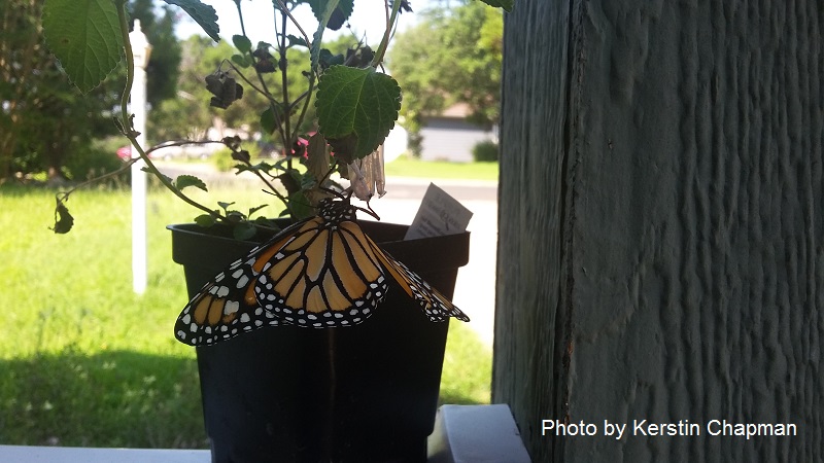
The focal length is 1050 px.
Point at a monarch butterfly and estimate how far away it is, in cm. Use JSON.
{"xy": [305, 282], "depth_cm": 26.3}
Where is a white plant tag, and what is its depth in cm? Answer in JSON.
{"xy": [439, 215], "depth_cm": 33.4}
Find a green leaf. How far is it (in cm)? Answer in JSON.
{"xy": [356, 109], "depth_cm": 27.0}
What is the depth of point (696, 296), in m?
0.25
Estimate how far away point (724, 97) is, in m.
0.25
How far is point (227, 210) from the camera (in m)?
0.33
